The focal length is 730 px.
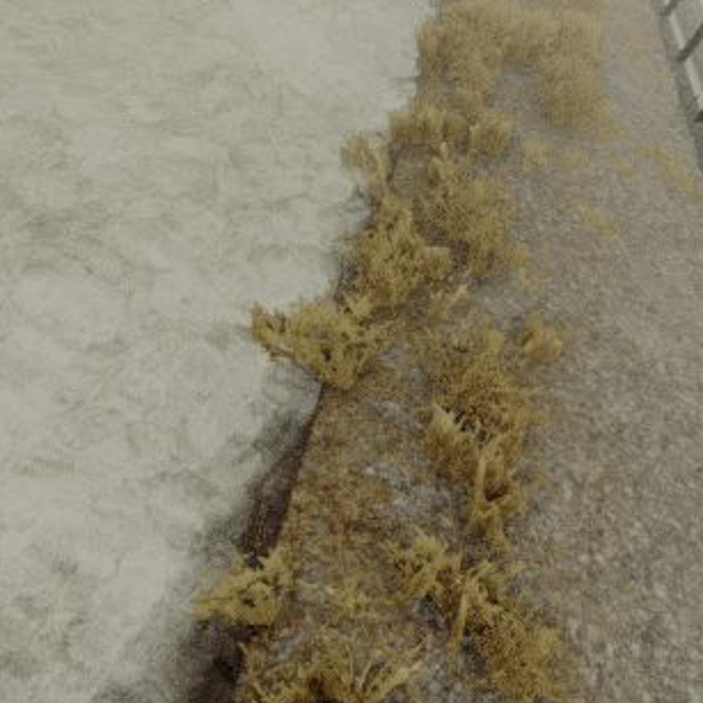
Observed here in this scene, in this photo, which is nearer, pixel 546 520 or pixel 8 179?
pixel 546 520

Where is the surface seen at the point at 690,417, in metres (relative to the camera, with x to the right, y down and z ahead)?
(2.58, 0.50, 5.41)

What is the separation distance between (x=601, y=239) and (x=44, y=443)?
476 cm

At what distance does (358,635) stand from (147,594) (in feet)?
3.38

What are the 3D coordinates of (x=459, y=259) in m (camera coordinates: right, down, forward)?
(0.85, -0.73, 5.62)

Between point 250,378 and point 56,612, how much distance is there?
1.59 meters

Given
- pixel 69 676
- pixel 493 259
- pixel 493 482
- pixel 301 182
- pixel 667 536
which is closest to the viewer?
pixel 69 676

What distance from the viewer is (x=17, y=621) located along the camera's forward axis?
3726 mm

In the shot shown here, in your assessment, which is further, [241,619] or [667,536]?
[667,536]

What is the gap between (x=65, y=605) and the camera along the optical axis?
3809 millimetres

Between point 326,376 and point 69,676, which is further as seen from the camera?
point 326,376

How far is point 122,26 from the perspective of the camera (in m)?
6.85

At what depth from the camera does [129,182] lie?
5.62 metres

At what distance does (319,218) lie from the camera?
19.5 ft

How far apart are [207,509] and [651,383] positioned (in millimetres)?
3370

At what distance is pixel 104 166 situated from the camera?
222 inches

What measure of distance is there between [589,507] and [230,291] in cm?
277

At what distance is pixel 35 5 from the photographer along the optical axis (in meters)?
6.62

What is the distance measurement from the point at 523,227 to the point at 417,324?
5.74 feet

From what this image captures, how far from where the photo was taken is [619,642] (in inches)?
161

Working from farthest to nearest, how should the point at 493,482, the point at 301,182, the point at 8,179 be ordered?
the point at 301,182
the point at 8,179
the point at 493,482

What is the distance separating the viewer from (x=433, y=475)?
14.2 ft

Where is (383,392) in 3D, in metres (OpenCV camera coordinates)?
(0.22, 0.23, 4.66)
